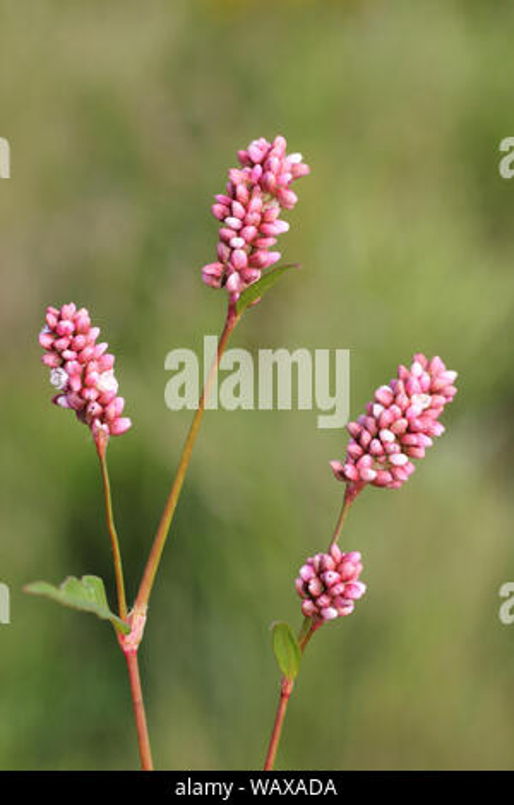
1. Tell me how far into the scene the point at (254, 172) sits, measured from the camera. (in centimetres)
24.0 cm
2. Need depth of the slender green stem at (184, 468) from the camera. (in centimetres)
22.9 cm
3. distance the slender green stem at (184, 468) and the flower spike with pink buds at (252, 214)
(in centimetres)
4.4 cm
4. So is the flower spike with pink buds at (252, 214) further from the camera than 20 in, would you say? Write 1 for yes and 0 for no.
0
